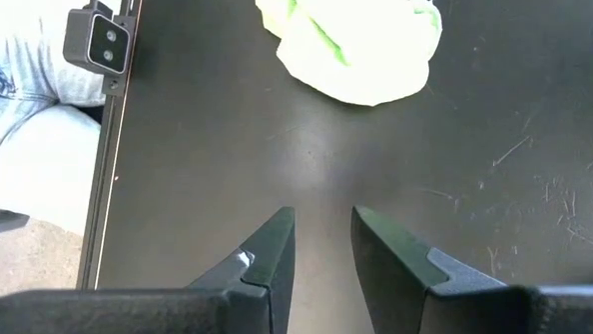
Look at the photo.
The distance from the camera to the spot at pixel (130, 127) is 318 millimeters.
The camera sees the loose green towel at (351, 40) at a depth of 242 millimeters.
The spot at pixel (25, 162) sits 514 millimeters from the camera.
The camera is separated from the spot at pixel (66, 278) by 1153 millimeters.
The spot at pixel (94, 215) is at a depth of 321 millimeters.
